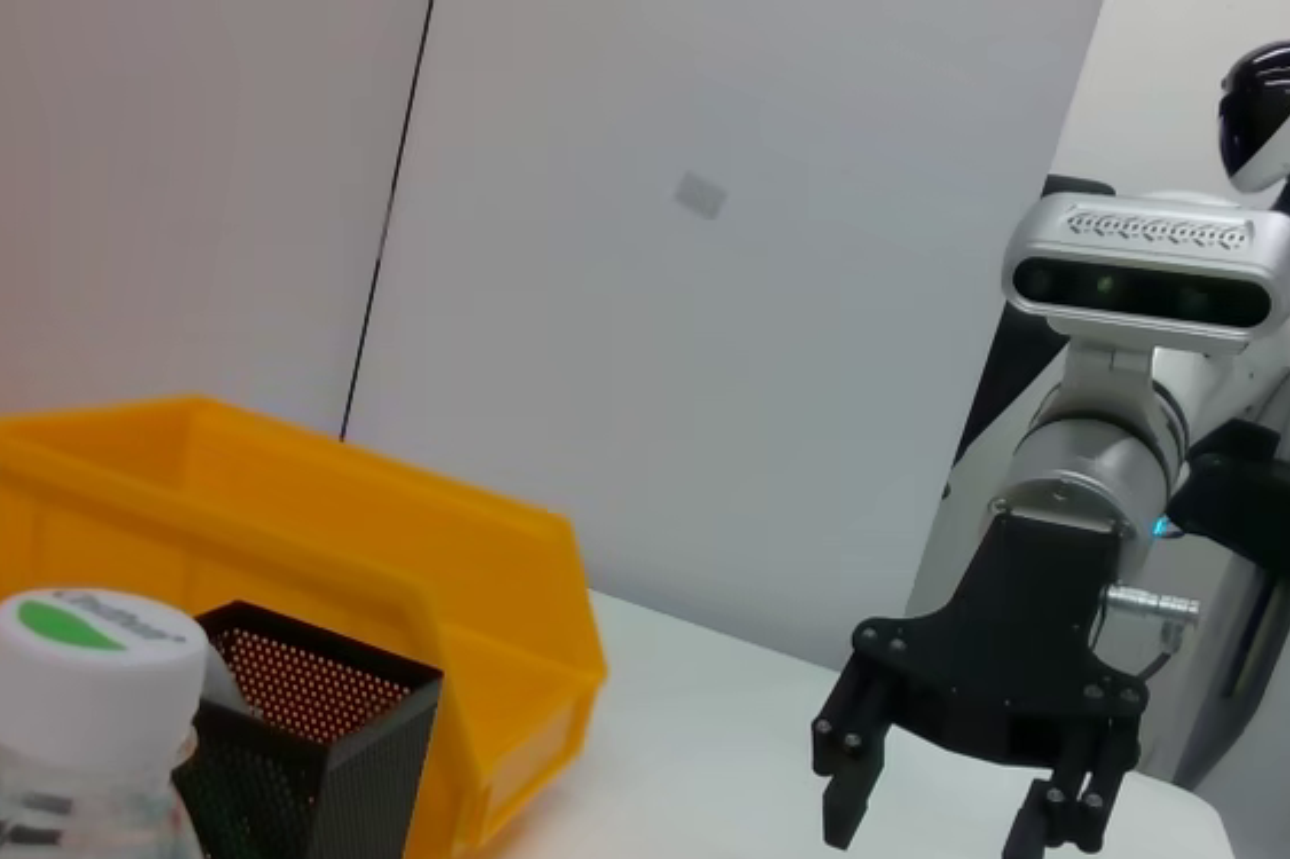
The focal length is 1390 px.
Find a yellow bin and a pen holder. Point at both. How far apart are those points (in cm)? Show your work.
Yellow bin: at (186, 502), depth ≈ 47.3 cm
Pen holder: at (299, 789), depth ≈ 35.5 cm
Difference across the image ≈ 10.4 cm
Depth difference = 47.3 − 35.5 = 11.8 cm
Total distance = √(difference across the image² + depth difference²) = √(10.4² + 11.8²) = 15.7 cm
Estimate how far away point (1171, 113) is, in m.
2.374
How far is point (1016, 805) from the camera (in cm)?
74.2
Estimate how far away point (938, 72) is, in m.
0.839
